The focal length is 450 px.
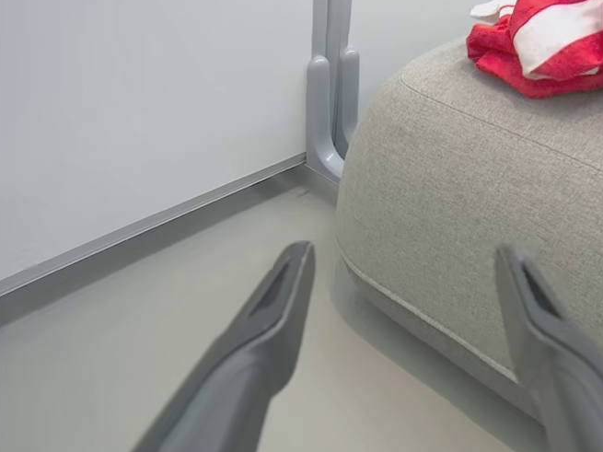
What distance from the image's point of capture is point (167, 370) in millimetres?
544

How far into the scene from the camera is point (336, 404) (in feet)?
1.66

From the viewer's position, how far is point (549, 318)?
7.5cm

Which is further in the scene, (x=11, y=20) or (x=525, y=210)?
(x=11, y=20)

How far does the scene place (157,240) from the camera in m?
0.71

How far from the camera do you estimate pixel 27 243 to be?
54.3cm

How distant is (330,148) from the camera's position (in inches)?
29.87

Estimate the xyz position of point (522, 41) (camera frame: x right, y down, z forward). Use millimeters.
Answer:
(172, -146, 325)

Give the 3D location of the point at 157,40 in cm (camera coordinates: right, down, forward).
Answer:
(-15.2, -20.1, 52.2)

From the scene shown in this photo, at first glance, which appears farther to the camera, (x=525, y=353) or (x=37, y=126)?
(x=37, y=126)

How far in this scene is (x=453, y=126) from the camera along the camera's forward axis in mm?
366

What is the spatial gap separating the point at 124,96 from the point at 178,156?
0.11 meters

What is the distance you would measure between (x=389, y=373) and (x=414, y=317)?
0.10 meters

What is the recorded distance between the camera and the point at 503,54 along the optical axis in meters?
0.36

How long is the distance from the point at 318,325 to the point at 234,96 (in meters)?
0.32

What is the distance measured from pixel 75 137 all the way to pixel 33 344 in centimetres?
24.5

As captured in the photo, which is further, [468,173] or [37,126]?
[37,126]

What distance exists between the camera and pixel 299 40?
2.114 feet

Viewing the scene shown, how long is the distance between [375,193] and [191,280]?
32.3 cm

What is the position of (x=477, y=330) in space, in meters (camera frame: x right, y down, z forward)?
(0.168, 0.100, 0.406)

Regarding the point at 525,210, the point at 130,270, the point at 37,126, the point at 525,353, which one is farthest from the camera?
the point at 130,270

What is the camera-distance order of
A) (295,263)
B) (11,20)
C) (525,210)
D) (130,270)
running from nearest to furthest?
(295,263) < (525,210) < (11,20) < (130,270)

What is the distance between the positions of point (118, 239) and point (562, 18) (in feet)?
1.82
